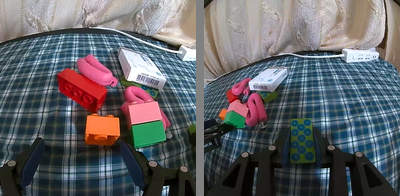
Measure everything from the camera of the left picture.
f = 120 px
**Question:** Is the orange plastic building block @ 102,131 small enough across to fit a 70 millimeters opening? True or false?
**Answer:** true

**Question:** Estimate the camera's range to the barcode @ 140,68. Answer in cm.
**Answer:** roughly 14.6 centimeters

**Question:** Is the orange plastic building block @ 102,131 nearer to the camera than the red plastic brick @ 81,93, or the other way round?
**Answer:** the orange plastic building block

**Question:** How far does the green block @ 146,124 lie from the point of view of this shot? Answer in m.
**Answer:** roughly 0.097 meters

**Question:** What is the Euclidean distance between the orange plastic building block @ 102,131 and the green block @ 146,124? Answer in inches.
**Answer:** roughly 1.7 inches

